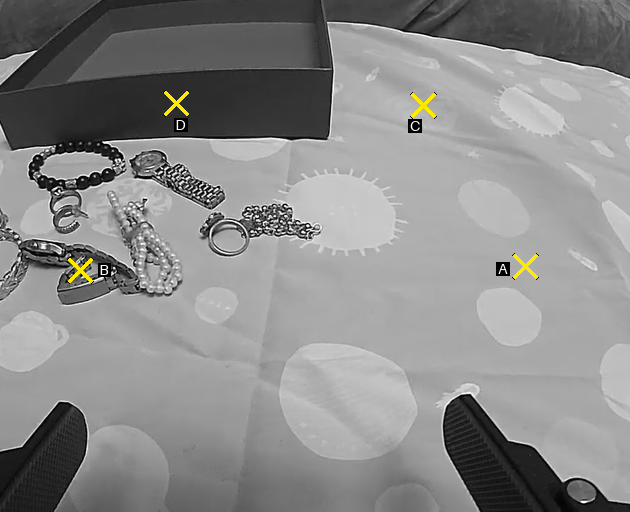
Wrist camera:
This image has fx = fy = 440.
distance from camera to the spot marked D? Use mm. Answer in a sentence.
The estimated depth of the spot marked D from the camera is 256mm.
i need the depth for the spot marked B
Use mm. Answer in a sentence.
The z-distance from the camera to the spot marked B is 196mm.
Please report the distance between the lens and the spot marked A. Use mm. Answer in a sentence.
In camera coordinates, the spot marked A has a depth of 219mm.
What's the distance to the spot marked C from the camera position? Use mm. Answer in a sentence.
By my estimate, the spot marked C is 318mm from the camera.
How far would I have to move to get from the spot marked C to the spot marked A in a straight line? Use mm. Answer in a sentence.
In the real scene, the spot marked C and the spot marked A are separated by 158mm, point to point.
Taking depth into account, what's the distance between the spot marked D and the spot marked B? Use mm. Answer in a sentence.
The actual distance between the spot marked D and the spot marked B is close to 124mm.
